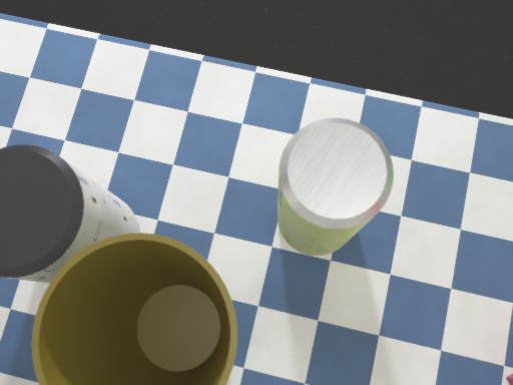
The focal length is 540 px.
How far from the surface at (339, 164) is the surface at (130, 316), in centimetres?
18
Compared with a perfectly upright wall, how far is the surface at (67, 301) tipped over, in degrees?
8
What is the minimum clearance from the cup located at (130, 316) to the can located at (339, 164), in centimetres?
4
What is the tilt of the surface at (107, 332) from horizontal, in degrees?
82
